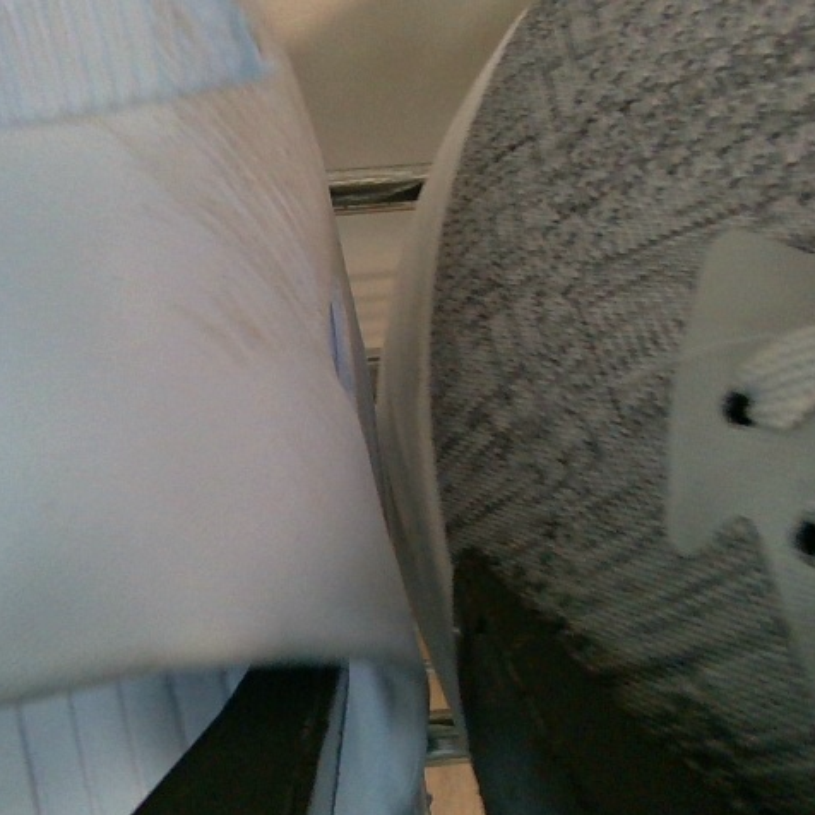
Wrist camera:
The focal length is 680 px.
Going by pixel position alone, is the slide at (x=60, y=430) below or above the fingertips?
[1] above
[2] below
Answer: 1
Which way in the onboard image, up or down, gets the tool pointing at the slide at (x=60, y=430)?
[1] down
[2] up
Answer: 2
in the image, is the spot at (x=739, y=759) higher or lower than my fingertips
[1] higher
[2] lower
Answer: 2
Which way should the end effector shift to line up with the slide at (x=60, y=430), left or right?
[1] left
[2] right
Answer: 1
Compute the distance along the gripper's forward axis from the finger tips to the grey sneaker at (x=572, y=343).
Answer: 1 centimeter
